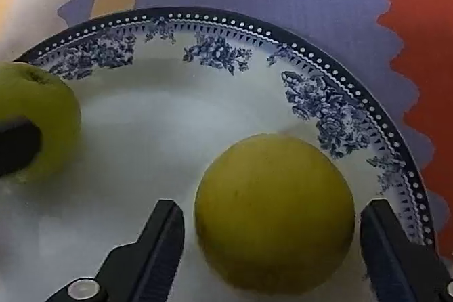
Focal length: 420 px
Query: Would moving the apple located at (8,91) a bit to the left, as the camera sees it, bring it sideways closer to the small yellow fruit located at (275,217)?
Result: no
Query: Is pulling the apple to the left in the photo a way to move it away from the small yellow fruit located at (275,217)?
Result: yes
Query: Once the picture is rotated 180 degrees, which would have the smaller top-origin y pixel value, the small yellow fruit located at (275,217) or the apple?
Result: the small yellow fruit
